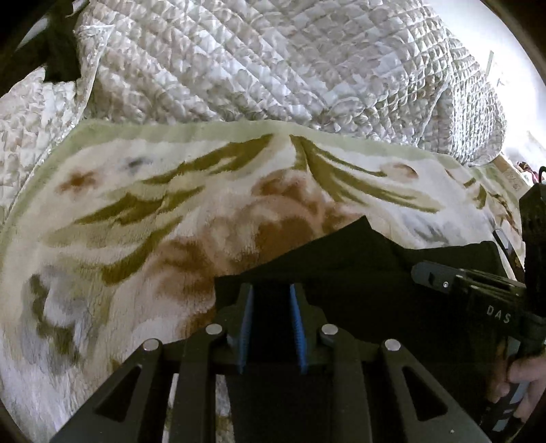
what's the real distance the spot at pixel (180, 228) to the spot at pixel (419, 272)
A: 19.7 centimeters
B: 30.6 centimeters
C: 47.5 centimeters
A

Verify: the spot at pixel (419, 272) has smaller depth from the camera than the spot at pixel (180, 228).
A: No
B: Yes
B

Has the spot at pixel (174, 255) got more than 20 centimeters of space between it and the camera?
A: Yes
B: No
B

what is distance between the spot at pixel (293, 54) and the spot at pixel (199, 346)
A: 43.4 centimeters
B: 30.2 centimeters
A

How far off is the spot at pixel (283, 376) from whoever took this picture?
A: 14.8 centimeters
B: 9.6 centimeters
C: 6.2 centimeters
B

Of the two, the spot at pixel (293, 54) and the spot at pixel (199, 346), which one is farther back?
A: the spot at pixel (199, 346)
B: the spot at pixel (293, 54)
B

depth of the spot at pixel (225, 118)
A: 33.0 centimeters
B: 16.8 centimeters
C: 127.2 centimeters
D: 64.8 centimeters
A

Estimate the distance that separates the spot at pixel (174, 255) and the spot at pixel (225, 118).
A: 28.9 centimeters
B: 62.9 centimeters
A

